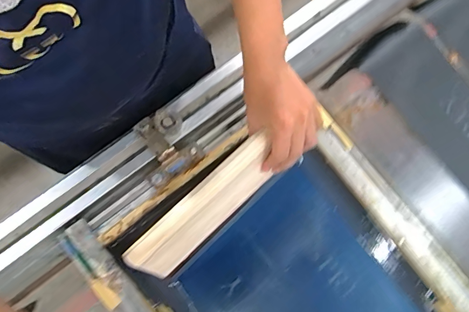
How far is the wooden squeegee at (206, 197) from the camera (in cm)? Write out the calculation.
Endpoints: (129, 267), (266, 140)
Physical size ≈ 23.3 cm
Apparent size = √((266 - 129)² + (267 - 140)²) = 187 px
Focal length ≈ 370 px
Distance = focal length × physical size / apparent size = 370 × 23.3 / 187 = 46.1 cm
